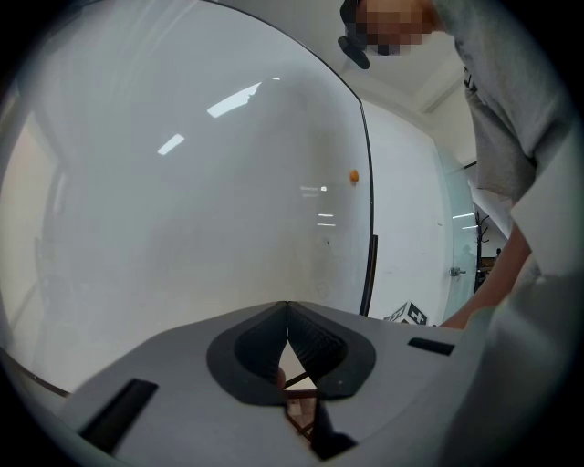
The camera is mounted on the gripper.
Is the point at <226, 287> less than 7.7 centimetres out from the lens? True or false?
False.

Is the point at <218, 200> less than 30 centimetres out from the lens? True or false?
True.

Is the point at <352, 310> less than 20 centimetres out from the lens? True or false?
False.

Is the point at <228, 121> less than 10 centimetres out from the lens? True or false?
False.

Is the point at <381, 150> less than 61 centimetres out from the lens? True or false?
False.

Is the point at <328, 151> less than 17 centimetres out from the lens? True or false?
False.

